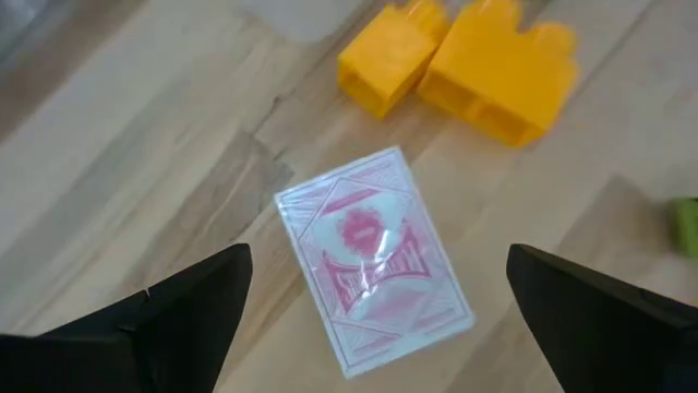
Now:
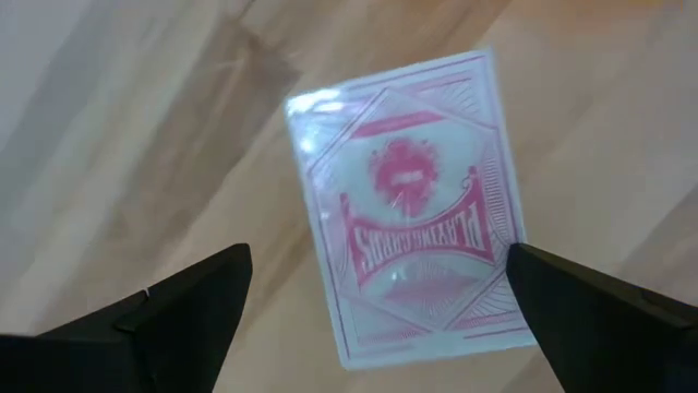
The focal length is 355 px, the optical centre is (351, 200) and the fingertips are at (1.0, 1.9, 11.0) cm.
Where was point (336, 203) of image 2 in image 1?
[320, 258]
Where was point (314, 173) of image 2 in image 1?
[302, 241]
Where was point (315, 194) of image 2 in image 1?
[305, 255]
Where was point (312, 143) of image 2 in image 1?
[297, 222]
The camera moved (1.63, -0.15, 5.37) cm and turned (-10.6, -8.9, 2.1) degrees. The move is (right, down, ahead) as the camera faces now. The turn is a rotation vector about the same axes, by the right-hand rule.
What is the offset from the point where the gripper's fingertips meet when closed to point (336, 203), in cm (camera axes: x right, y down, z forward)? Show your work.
Match in image 1: (320, 258)
Lens distortion: small
Corrected for the turn = (320, 258) rotated by (10.6, 8.9, -2.1) degrees = (376, 192)
Disparity in x = 376 - 336 = 40 px
Pixels from centre = 376 - 351 = 25 px
Depth = (focal length * move right - pixels from centre * move ahead) / disparity = (355 * 1.63 - 25 * 5.37) / 40 = (578.65 - 134.25) / 40 = 444.4 / 40 = 11.1 cm
Right of the camera = (x - centre x) * depth / focal length = (336 - 351) * 11.1 / 355 = -0.5 cm
Down from the camera = (y - centre y) * depth / focal length = (203 - 200) * 11.1 / 355 = 0.1 cm
From the fingertips = (right, down, depth) - fingertips = (-0.5, 0.1, 11.1) - (1.0, 1.9, 11.0) = (-1.5, -1.8, 0.1) cm
Between the fingers? maybe
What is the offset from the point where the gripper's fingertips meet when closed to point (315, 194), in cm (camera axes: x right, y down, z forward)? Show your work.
Match in image 1: (305, 255)
Lens distortion: small
Corrected for the turn = (305, 255) rotated by (10.6, 8.9, -2.1) degrees = (362, 189)
Disparity in x = 362 - 315 = 47 px
Pixels from centre = 362 - 351 = 11 px
Depth = (focal length * move right - pixels from centre * move ahead) / disparity = (355 * 1.63 - 11 * 5.37) / 47 = (578.65 - 59.07) / 47 = 519.58 / 47 = 11.1 cm
Right of the camera = (x - centre x) * depth / focal length = (315 - 351) * 11.1 / 355 = -1.1 cm
Down from the camera = (y - centre y) * depth / focal length = (194 - 200) * 11.1 / 355 = -0.2 cm
From the fingertips = (right, down, depth) - fingertips = (-1.1, -0.2, 11.1) - (1.0, 1.9, 11.0) = (-2.1, -2.1, 0.1) cm
Between the fingers? no
